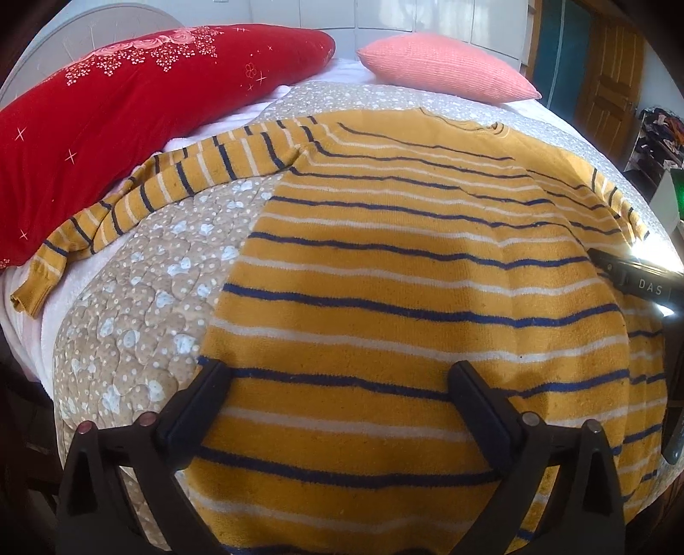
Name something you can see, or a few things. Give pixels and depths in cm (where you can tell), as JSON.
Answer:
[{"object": "beige dotted quilt", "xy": [141, 299], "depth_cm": 13.4}, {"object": "long red pillow", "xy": [128, 111]}]

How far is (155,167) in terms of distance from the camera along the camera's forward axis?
22.6cm

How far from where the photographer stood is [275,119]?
32.5cm

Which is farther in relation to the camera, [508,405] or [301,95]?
[301,95]

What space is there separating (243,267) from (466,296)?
12.5 cm

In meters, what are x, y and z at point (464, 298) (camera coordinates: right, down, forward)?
(0.067, 0.006, 0.130)

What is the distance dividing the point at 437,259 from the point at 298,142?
166 millimetres

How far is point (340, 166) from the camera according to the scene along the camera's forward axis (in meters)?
0.213

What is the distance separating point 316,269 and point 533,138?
0.409 m

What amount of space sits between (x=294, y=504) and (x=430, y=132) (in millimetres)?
361

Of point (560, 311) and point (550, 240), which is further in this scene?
point (550, 240)

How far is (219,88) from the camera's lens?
30.6 cm

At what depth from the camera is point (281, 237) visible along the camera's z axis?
0.159 metres

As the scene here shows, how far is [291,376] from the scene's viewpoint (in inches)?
4.14

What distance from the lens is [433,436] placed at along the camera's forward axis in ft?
0.286

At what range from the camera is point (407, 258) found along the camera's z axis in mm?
147

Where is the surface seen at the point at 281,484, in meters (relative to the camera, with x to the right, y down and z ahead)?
(-0.022, 0.075, 0.077)

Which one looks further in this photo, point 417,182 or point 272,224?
point 417,182
